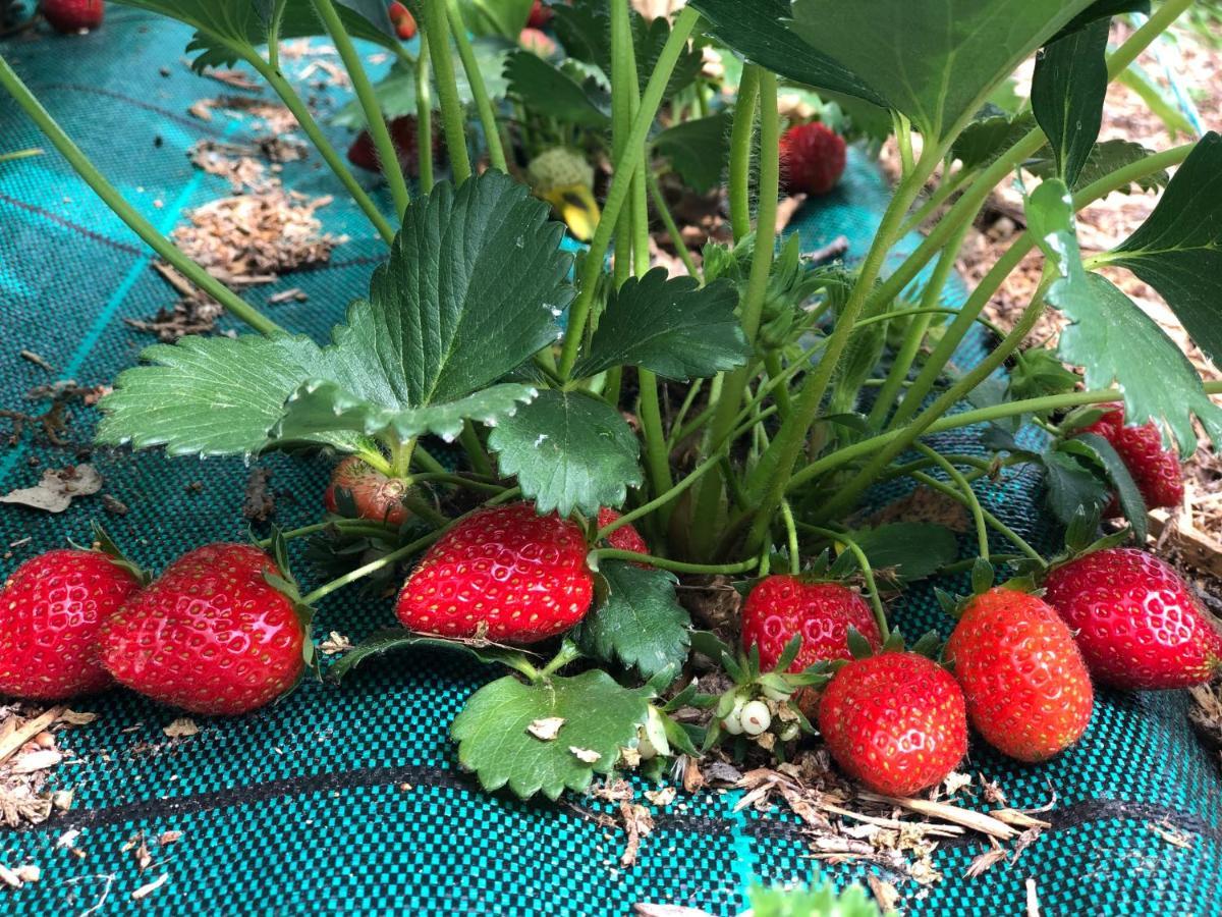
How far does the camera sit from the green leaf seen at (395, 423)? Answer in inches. 11.7 in
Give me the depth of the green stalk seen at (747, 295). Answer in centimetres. 36.9 cm
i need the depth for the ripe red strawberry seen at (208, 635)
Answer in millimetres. 346 mm
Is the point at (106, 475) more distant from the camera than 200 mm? Yes
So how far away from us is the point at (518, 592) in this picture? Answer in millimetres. 352 mm
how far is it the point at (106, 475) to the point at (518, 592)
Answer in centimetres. 15.1 cm
